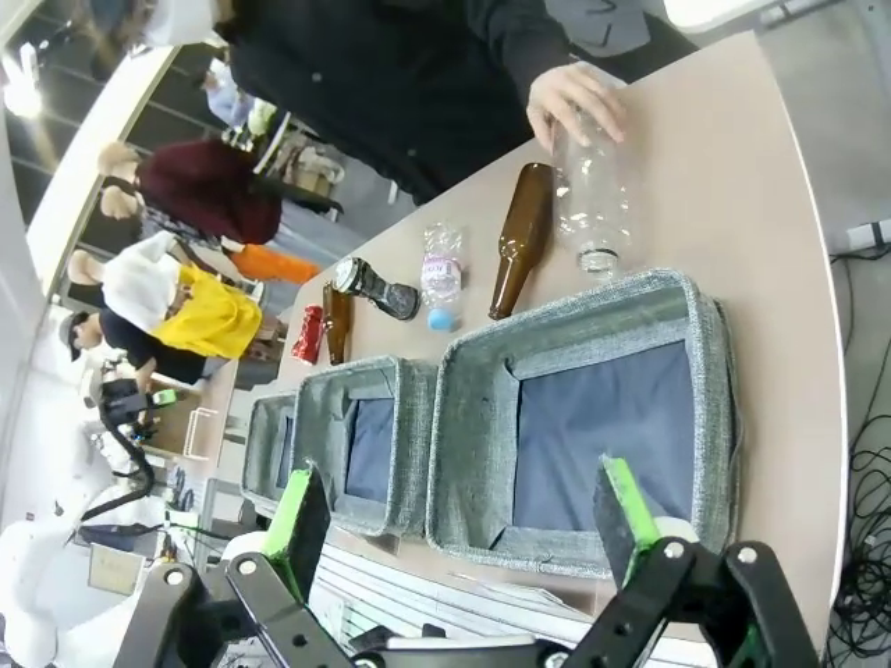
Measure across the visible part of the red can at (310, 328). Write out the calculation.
True size ≈ 12.7 cm
Opposite edges: (303, 361), (317, 304)
Size in pixels = √((317 - 303)² + (361 - 304)²) = 59 px
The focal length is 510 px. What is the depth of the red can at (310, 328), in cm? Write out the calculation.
Distance from the camera = focal length · true size / size in pixels = 510 · 12.7 / 59 = 109.8 cm
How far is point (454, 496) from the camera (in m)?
0.509
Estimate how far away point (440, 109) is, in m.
0.718
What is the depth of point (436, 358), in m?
0.707
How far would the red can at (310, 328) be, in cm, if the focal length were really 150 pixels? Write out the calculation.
Distance from the camera = focal length · true size / size in pixels = 150 · 12.7 / 59 = 32.3 cm
